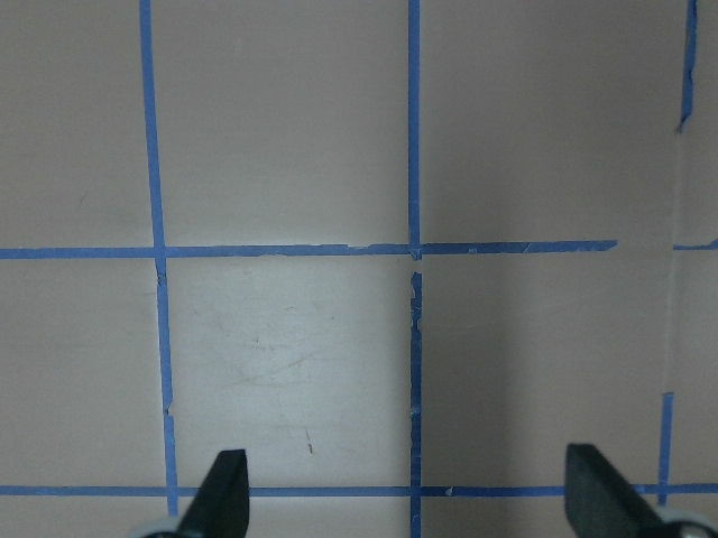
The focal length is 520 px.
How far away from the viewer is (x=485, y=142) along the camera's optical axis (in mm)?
471

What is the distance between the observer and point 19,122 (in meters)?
0.478

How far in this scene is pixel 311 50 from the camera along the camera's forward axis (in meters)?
0.465

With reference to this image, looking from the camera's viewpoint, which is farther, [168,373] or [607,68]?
[168,373]

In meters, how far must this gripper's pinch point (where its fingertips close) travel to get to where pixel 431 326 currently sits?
0.337

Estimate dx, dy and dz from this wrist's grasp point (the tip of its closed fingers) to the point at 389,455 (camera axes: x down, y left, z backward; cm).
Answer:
(12.3, -1.5, -34.9)

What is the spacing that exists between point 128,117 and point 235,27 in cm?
12.7

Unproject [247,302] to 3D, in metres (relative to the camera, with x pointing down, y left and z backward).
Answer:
(0.029, 0.109, -0.493)

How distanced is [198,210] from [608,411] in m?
0.434

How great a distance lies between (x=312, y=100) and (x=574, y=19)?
242mm

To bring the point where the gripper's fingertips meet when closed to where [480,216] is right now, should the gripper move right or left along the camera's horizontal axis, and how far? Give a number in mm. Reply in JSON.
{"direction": "right", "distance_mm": 97}

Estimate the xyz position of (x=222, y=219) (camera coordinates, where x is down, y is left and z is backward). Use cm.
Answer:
(-4.9, 13.0, -48.4)

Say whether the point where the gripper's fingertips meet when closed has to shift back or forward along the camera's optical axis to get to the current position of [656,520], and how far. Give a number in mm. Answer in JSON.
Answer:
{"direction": "back", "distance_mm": 49}

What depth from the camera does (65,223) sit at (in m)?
0.488

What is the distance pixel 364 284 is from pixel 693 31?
36.8cm

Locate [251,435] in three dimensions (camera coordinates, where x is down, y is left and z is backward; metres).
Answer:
(0.161, 0.108, -0.509)

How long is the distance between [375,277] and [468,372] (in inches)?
5.04

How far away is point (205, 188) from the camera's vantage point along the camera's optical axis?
481 mm

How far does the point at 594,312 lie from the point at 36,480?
1.875ft

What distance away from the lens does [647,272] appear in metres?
0.483

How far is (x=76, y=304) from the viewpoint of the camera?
1.630ft

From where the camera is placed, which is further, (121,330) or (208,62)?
(121,330)

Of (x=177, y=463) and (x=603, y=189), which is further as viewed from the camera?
(x=177, y=463)

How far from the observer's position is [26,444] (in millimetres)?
515

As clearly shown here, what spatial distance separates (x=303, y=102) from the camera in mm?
470
